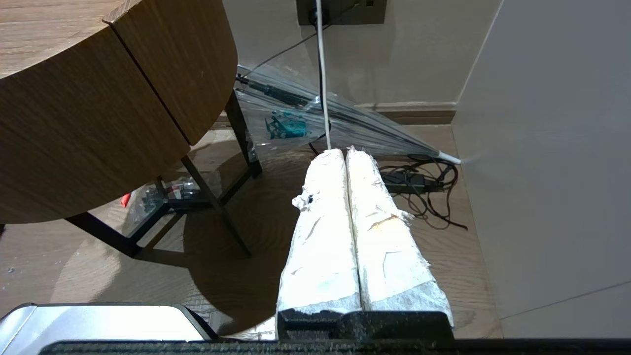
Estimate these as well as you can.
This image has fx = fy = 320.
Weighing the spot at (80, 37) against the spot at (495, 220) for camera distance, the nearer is the spot at (80, 37).
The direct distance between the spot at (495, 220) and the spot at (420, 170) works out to two hundred twenty-six millimetres.
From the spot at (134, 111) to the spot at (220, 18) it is one hundred fifty-one millimetres.
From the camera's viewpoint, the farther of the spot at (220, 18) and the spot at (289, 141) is the spot at (289, 141).
